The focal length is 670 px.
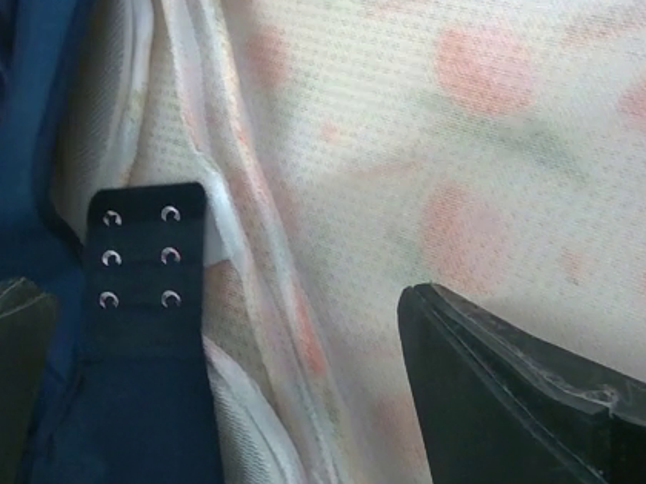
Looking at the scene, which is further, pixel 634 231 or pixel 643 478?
pixel 634 231

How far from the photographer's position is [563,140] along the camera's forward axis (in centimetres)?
16.8

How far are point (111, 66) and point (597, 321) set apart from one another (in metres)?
0.16

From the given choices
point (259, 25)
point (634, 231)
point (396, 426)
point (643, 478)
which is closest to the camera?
point (643, 478)

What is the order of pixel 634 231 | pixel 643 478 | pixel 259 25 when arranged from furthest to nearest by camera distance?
pixel 259 25
pixel 634 231
pixel 643 478

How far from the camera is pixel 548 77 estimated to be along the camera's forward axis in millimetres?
171

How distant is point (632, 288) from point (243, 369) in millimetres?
100

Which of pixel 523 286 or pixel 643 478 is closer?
pixel 643 478

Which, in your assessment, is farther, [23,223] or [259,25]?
[259,25]

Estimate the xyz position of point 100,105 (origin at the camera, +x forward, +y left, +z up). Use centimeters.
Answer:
(20.8, 7.2, 4.4)

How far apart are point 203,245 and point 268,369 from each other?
0.136 feet

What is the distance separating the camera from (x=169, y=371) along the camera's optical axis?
17.6 centimetres

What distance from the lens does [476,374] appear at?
110 millimetres

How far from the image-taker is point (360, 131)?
0.19 meters

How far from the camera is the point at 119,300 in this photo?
7.05 inches

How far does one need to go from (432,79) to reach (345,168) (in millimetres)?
34

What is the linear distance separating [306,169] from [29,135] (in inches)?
3.31

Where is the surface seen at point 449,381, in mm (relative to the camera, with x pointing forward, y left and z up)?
(123, -22, -25)

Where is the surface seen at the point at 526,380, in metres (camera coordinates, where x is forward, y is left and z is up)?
(0.093, -0.026, -0.018)

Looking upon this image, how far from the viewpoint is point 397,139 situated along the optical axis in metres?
0.19

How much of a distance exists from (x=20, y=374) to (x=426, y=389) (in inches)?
3.15

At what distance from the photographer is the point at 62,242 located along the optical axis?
0.620 feet

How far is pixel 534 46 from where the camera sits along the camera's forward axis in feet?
0.56
